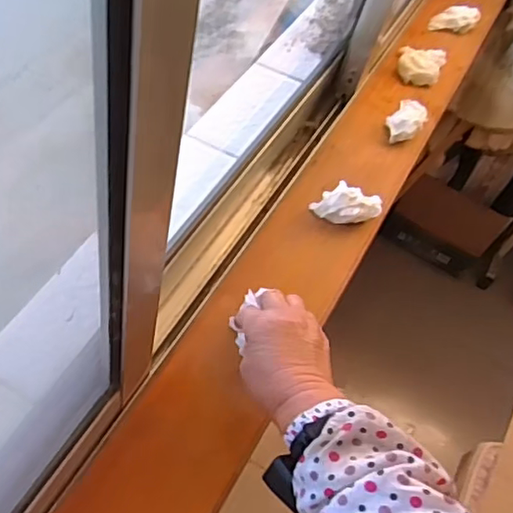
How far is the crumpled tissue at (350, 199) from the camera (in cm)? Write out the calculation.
Opposite edges: (323, 192), (379, 216)
Real size ≈ 7.1 cm
Size in the image = √((379 − 323)² + (216 − 192)²) = 61 px
Focal length ≈ 590 px
Depth = focal length × real size / size in the image = 590 × 7.1 / 61 = 68.7 cm
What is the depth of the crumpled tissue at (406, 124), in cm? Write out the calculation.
Opposite edges: (423, 104), (389, 143)
Real size ≈ 6.9 cm
Size in the image = √((423 − 389)² + (143 − 104)²) = 52 px
Depth = focal length × real size / size in the image = 590 × 6.9 / 52 = 78.3 cm
